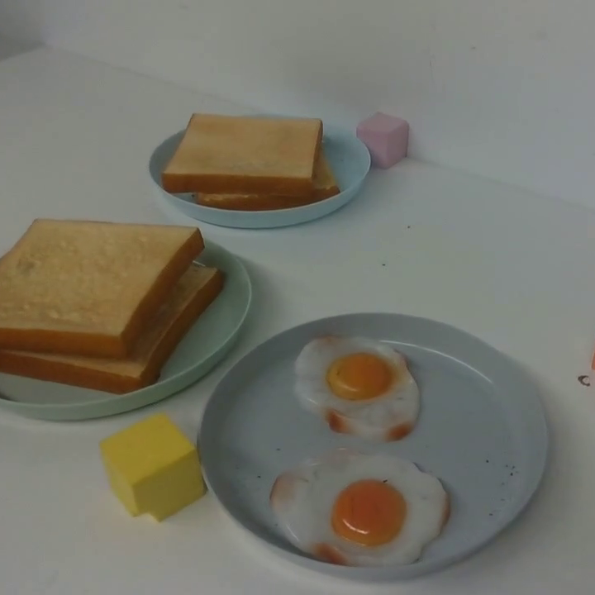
Query: Is the yellow cube at [148, 453]'s width bigger than 0.1 m?
Result: nope
Query: Looking at this photo, what's the depth of the yellow cube at [148, 453]?
Result: Its depth is about 0.364 m.
